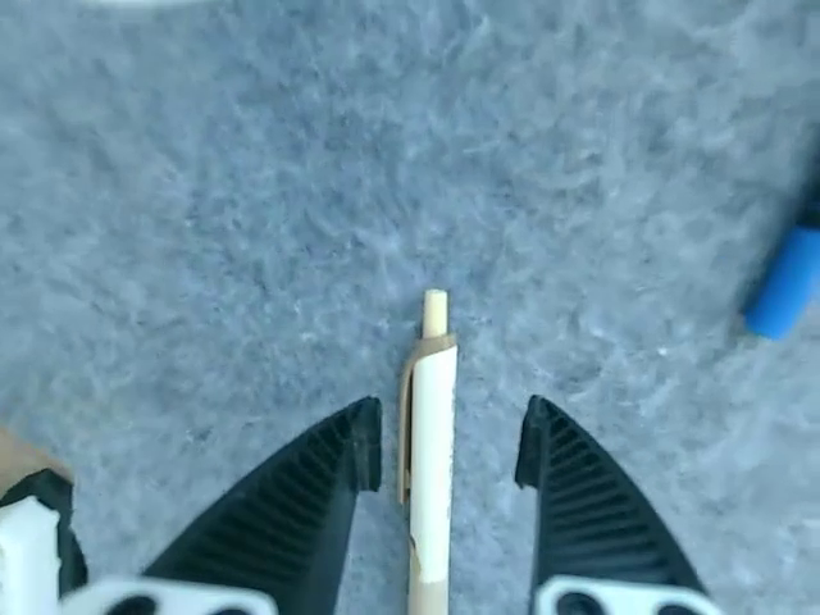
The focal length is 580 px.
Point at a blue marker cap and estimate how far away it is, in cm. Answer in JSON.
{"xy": [784, 283], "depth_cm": 12.7}
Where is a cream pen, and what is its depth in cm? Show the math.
Pixel: (433, 423)
Edges: (399, 451), (453, 453)
Span in the image = sqrt((453 - 399)^2 + (453 - 451)^2) = 54 px
Real span ≈ 1.3 cm
Depth = focal length * real span / span in the image = 580 * 1.3 / 54 = 14.0 cm
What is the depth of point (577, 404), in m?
0.145
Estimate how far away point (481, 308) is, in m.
0.141
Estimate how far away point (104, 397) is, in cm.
15.5
